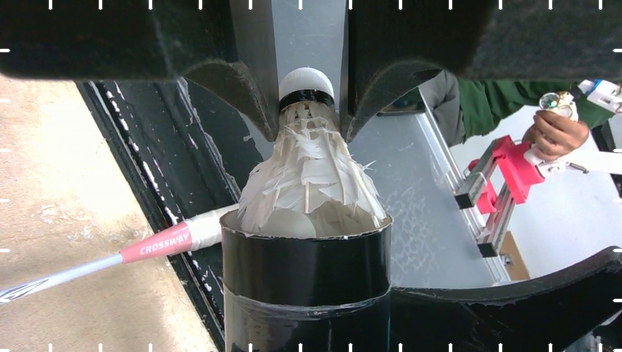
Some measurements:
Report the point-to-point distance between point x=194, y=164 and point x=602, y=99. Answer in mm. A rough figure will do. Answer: 851 mm
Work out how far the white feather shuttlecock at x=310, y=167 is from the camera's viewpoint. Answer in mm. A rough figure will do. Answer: 113 mm
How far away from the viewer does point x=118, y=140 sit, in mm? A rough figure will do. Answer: 248 mm
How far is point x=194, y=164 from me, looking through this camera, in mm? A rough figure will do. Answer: 281 mm
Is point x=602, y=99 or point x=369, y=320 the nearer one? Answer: point x=369, y=320
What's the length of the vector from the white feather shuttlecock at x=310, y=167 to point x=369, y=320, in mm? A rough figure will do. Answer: 55 mm
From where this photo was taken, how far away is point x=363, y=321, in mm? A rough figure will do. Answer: 105 mm
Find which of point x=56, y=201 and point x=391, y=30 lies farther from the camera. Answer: point x=56, y=201
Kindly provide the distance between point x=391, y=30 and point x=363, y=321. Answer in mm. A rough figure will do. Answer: 89 mm
